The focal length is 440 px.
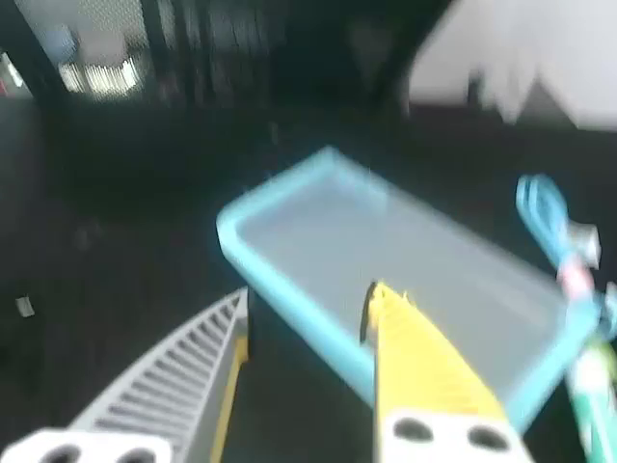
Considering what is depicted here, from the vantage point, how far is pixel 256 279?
0.287m

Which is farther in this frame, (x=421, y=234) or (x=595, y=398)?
(x=421, y=234)

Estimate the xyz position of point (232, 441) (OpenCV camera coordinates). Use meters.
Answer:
(-0.033, 0.110, 0.226)

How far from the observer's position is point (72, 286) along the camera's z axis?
0.950ft

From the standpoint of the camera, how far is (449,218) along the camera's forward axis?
35.2 cm

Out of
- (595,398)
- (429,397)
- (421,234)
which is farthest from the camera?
(421,234)

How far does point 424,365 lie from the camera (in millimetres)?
95

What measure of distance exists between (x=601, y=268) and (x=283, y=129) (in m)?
0.289

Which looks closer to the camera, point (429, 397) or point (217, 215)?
point (429, 397)

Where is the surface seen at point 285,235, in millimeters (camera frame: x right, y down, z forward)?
(-9, 7, 329)

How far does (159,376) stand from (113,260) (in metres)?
0.239

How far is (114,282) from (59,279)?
0.037 m

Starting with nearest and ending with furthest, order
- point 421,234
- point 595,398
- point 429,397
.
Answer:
point 429,397 < point 595,398 < point 421,234

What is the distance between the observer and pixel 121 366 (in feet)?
0.827

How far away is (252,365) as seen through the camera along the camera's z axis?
255 mm

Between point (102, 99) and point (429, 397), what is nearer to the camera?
point (429, 397)

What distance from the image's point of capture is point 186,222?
1.105 ft

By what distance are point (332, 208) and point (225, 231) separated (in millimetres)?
89

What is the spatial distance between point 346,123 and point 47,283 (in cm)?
29.8

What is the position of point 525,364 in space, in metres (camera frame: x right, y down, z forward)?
(0.137, 0.083, 0.265)

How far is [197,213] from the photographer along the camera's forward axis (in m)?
0.344

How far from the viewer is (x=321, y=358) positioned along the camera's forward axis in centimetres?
26.1

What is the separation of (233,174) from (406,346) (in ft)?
0.982
